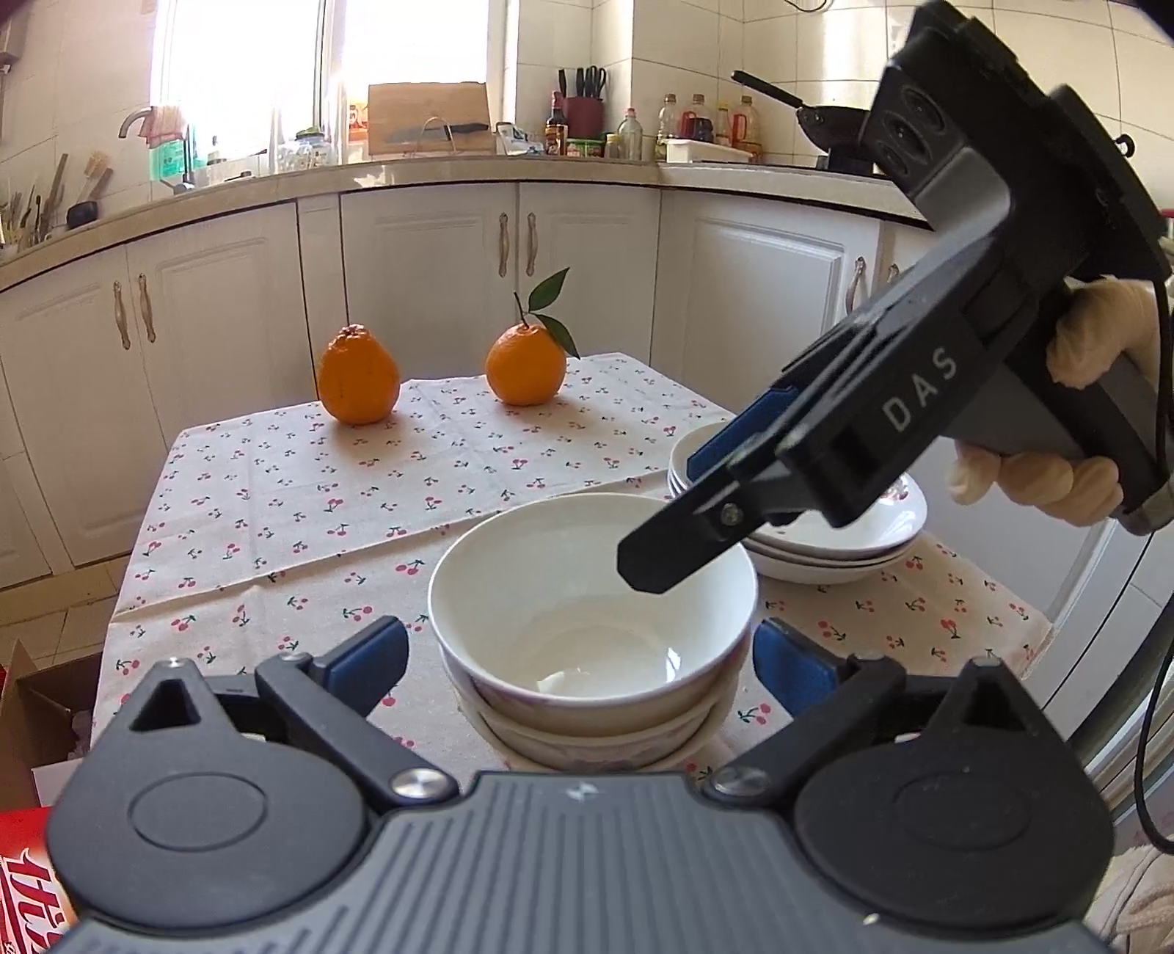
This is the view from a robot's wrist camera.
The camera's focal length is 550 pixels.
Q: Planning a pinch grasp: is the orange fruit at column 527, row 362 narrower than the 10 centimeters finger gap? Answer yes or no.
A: Yes.
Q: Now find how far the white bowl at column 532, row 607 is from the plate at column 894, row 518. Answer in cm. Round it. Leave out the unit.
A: 26
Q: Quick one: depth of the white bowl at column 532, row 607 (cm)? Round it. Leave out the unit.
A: 21
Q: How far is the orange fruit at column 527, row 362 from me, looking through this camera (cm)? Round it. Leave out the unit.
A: 51
